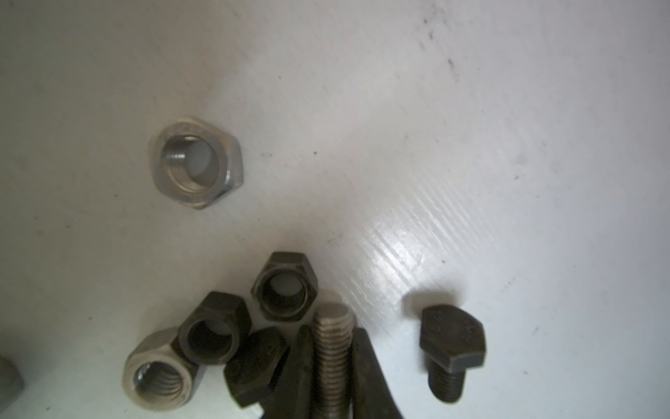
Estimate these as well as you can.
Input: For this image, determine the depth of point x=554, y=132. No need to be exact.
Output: ~84 mm
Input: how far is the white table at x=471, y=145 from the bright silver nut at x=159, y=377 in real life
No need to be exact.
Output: ~136 mm
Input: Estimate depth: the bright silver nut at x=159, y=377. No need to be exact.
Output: ~84 mm
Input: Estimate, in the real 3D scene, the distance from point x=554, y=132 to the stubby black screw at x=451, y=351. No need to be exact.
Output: ~81 mm
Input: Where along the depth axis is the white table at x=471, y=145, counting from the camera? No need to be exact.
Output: ~83 mm
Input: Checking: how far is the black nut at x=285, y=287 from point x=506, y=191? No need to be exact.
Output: ~88 mm
